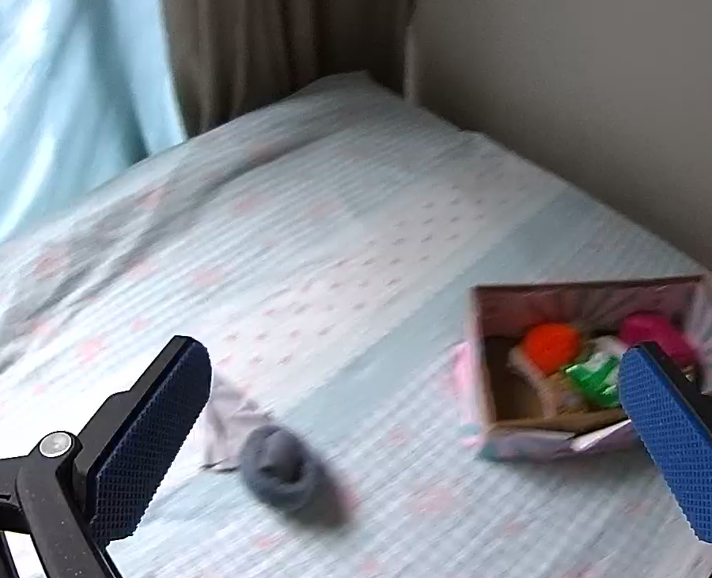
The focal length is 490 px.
(1) Length of the straight line joining the orange ball @ (549,345) and the green-white packet @ (595,381) in inches? Reply in plain English.
Solution: Roughly 2.9 in.
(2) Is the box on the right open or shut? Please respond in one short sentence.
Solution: The box is open at the top.
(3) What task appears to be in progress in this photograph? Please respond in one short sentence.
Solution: The gripper appears to be handling small items on a bed, possibly to tidy them.
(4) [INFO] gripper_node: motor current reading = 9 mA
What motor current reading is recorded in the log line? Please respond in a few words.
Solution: 9 mA
(5) Farther one, the grey rolled sock @ (280,468) or point (653,258)? Reply in plain English.
Solution: The more distant is point (653,258).
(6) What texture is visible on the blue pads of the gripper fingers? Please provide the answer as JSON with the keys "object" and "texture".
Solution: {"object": "blue gripper pads", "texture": "fine grid of small raised bumps"}
(7) Say the depth of the orange ball @ (549,345). (in inches) Reply in plain English.
Solution: It's 21.9 in away.
